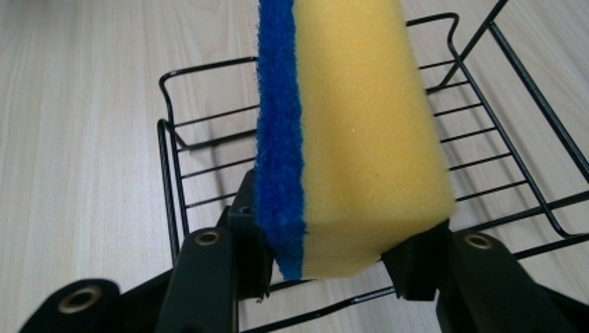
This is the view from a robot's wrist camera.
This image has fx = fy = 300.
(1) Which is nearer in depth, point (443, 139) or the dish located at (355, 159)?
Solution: Not visible.
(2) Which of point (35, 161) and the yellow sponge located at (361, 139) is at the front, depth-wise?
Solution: yellow sponge located at (361, 139)
